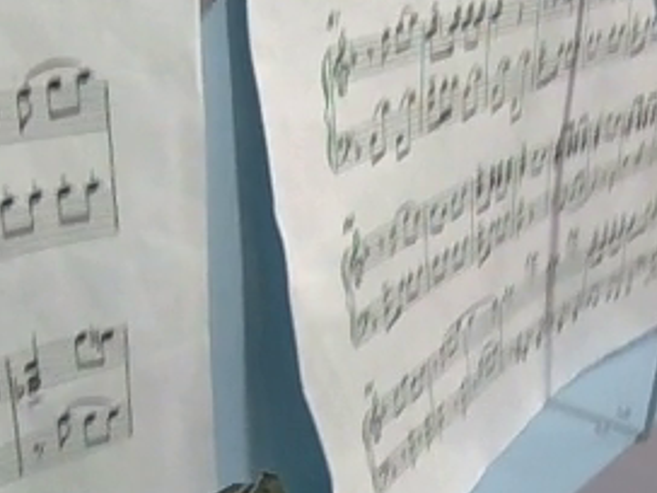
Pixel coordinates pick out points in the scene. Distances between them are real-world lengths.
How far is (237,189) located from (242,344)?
1.31 inches

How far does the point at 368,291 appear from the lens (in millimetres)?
239

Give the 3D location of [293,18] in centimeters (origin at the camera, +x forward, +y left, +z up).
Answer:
(20.3, 0.5, 4.2)

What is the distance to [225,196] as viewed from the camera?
20.5 centimetres

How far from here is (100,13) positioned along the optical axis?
6.93 inches

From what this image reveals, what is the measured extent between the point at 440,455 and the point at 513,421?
0.150 feet

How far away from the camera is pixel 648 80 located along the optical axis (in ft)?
1.05

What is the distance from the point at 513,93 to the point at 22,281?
139 mm

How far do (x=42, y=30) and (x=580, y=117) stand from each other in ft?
0.57

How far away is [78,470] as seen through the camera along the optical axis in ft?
0.65

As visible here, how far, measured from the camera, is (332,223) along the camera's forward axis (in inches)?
8.82

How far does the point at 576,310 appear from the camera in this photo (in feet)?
1.08

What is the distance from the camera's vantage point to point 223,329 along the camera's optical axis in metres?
0.21

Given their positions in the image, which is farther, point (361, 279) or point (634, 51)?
point (634, 51)

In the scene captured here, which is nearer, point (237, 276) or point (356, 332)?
point (237, 276)

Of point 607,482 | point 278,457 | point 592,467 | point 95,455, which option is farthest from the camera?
point 607,482

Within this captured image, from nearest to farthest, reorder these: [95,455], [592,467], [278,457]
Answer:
[95,455] < [278,457] < [592,467]

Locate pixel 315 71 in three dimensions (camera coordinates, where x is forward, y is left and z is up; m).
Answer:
(0.211, 0.001, 0.033)

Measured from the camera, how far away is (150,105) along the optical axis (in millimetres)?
188

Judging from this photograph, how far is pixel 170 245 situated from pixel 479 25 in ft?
0.32

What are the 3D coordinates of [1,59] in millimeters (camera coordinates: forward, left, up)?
(167, 46, 26)

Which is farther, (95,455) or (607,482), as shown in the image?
(607,482)

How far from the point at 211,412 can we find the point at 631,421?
0.17 meters
